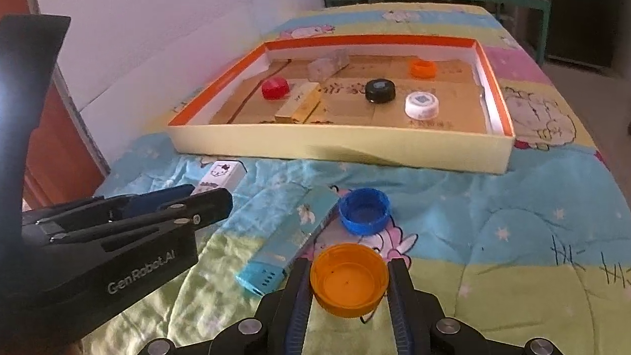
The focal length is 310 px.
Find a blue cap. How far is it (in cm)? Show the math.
Location: (364, 211)
Endpoints: (339, 215), (389, 207)
Size in the image = sqrt((389 - 339)^2 + (215 - 207)^2) = 51 px
Actual size: about 3.1 cm
Distance = focal length * actual size / size in the image = 310 * 3.1 / 51 = 18.8 cm
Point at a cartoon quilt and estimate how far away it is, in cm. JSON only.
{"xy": [537, 249], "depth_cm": 16.0}
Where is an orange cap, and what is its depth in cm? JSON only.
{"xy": [347, 274], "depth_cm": 11.6}
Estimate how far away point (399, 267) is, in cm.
10.8
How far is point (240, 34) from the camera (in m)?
0.522
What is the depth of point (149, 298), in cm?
16.1
